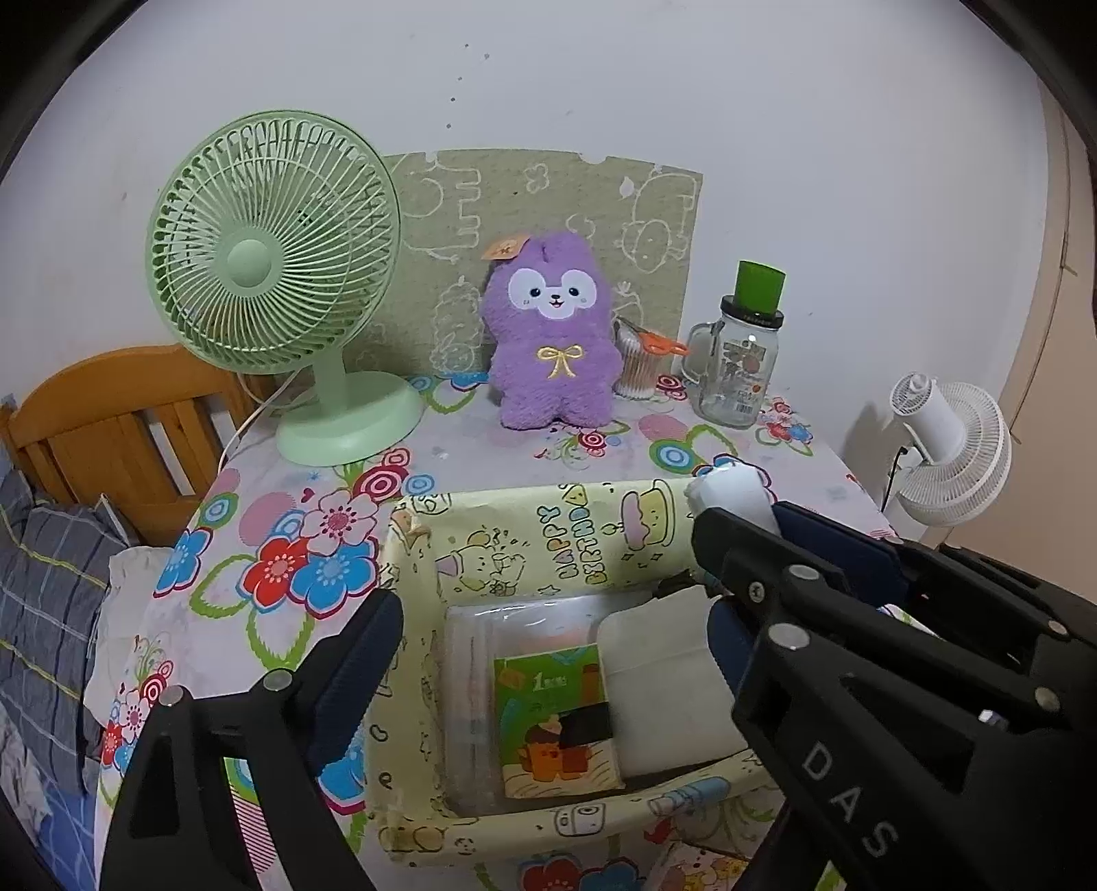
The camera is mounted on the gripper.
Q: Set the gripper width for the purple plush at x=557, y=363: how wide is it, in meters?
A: Probably around 0.120 m.
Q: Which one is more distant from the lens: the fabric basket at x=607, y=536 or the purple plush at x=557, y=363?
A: The purple plush is the more distant one.
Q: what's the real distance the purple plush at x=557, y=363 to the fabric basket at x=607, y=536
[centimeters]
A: 22.5 cm or so.
